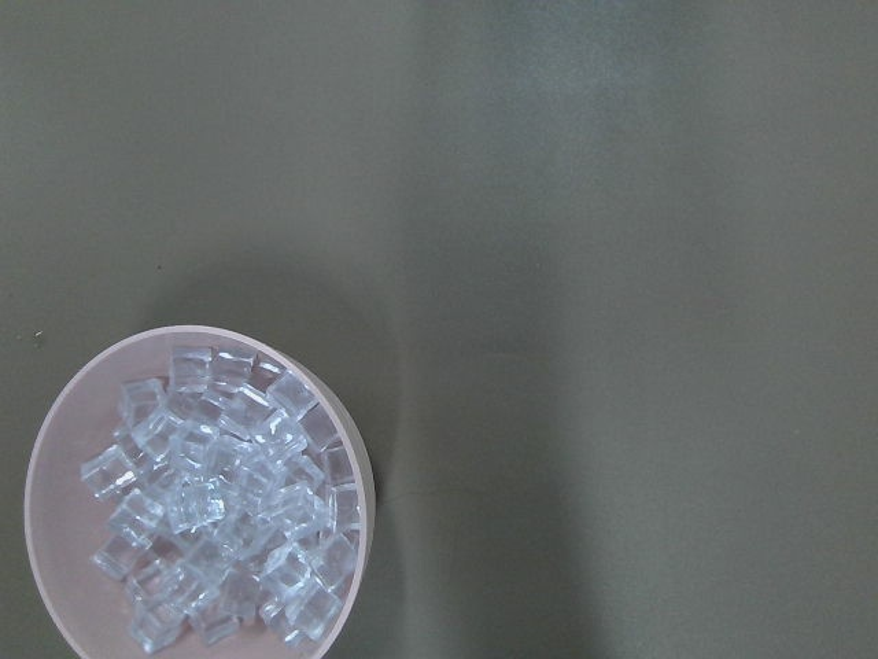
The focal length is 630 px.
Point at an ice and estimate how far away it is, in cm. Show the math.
Pixel: (107, 474)
Endpoints: (91, 488), (128, 458)
Size in the image = sqrt((128 - 91)^2 + (488 - 458)^2) = 48 px
True size: about 2.7 cm
Distance from the camera = focal length * true size / size in the image = 630 * 2.7 / 48 = 35.4 cm
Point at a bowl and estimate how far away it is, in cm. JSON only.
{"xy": [65, 518], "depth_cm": 36.8}
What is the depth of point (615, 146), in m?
0.39
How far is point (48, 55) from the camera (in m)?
0.47
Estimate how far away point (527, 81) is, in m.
0.40
